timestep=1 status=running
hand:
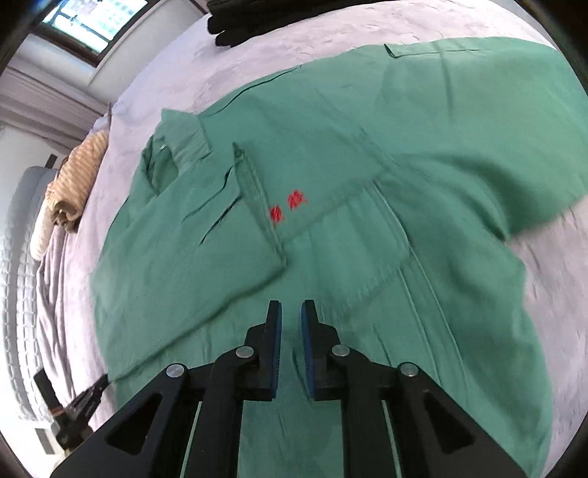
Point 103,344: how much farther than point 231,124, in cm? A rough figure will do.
5cm
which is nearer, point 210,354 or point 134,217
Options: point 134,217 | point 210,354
point 210,354
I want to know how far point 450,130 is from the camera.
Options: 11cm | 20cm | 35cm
11cm
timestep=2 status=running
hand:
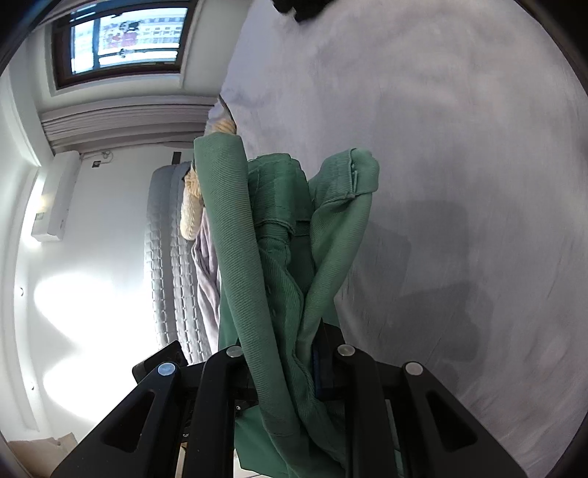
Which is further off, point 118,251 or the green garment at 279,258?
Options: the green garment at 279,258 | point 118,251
point 118,251
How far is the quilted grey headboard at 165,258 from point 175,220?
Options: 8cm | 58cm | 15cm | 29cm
29cm
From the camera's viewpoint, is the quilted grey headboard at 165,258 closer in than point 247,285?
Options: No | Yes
No
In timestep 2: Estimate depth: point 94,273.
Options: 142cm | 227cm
142cm
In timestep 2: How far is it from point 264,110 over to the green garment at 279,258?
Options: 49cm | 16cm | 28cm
49cm
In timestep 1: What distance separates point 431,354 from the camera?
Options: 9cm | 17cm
9cm
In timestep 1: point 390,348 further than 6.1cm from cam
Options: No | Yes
Yes
